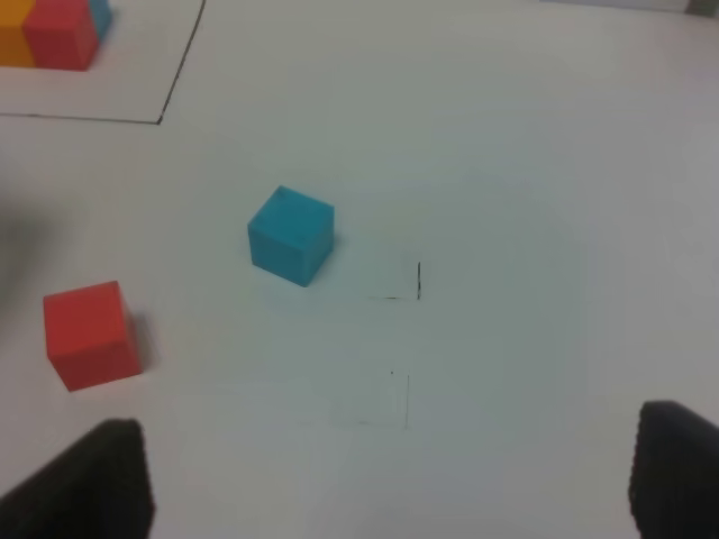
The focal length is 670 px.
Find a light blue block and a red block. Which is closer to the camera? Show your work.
Light blue block: pixel (290, 235), depth ≈ 41.6 cm
Red block: pixel (91, 332), depth ≈ 36.6 cm
Depths: 36.6 < 41.6
Closer to the camera: red block
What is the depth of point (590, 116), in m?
0.560
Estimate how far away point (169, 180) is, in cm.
49.5
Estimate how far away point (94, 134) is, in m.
0.522
